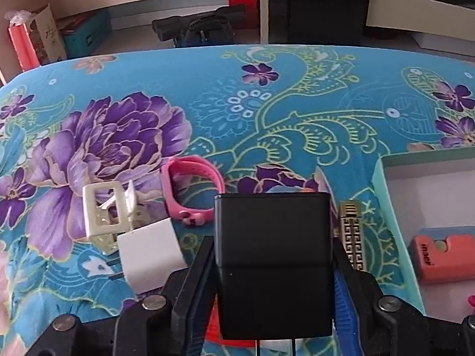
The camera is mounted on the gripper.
### need width of the black adapter
3.8 cm

### What is the distance between the camera and the black adapter?
10.0 cm

